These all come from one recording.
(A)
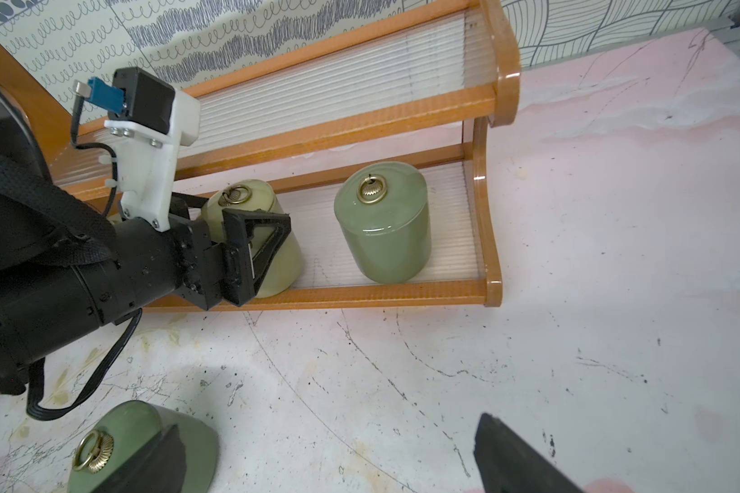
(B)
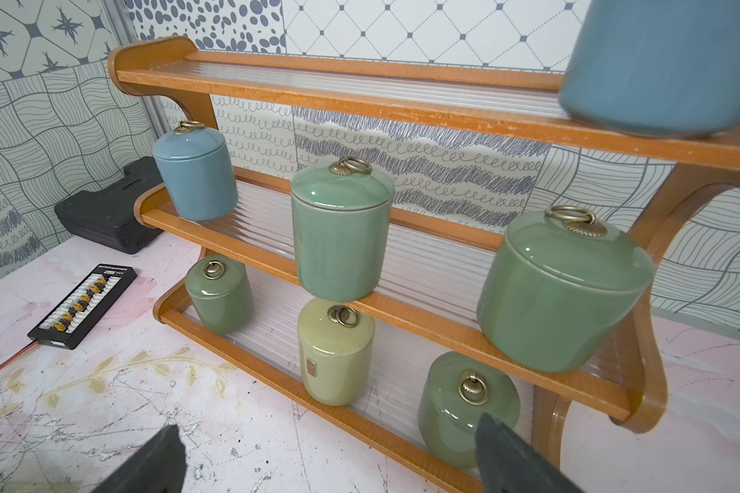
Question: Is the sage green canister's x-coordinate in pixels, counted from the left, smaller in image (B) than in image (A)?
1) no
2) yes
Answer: 2) yes

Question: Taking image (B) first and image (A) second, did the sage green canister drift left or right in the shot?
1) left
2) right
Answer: 2) right

